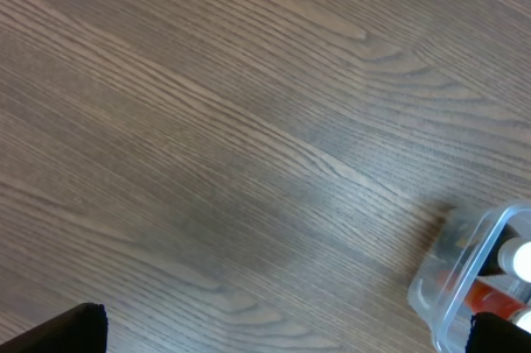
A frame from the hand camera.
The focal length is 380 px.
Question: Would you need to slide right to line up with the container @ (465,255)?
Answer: yes

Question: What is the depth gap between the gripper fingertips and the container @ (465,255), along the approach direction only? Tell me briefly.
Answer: Roughly 17.5 cm.

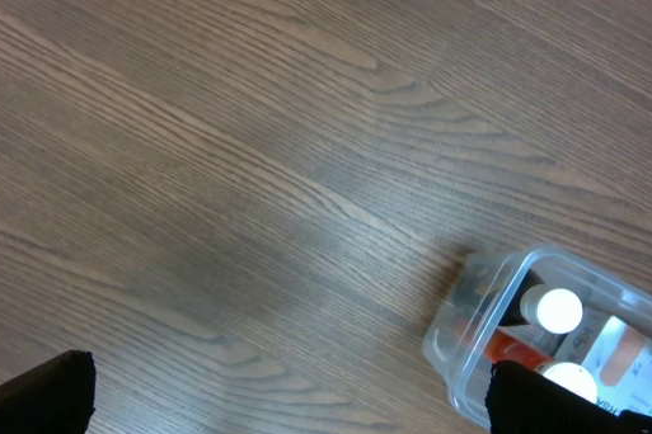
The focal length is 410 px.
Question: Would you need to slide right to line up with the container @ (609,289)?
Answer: yes

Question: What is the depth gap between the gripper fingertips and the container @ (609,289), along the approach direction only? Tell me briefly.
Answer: Roughly 17.5 cm.

